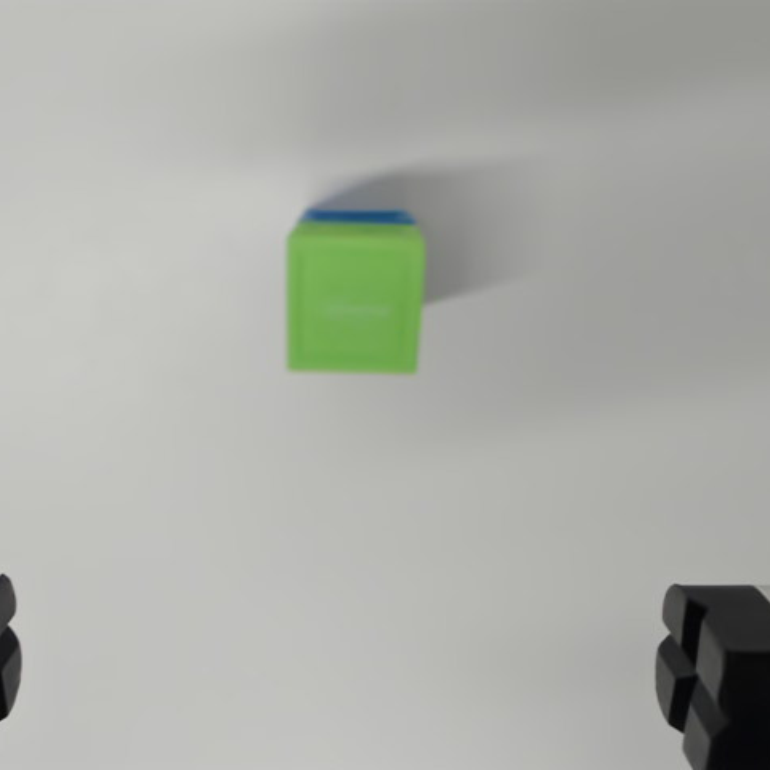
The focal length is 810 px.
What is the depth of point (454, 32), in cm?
39.0
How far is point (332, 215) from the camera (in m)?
0.402
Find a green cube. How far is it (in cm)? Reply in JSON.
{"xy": [355, 276], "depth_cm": 31.8}
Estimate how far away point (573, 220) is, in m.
0.415
